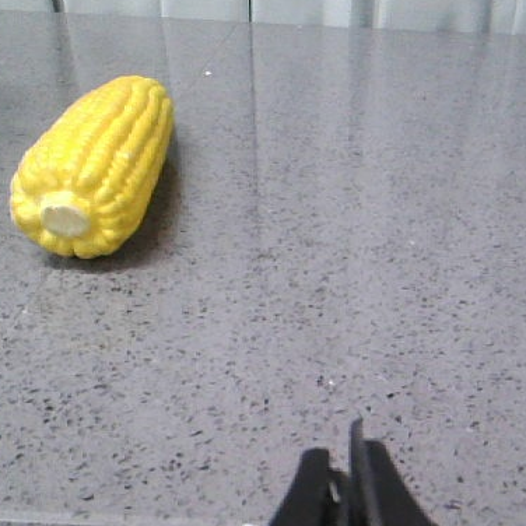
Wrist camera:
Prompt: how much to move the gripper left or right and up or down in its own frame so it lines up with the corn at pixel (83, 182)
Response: left: 9.9 cm and up: 2.4 cm

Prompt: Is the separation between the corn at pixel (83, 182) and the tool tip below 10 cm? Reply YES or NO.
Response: NO

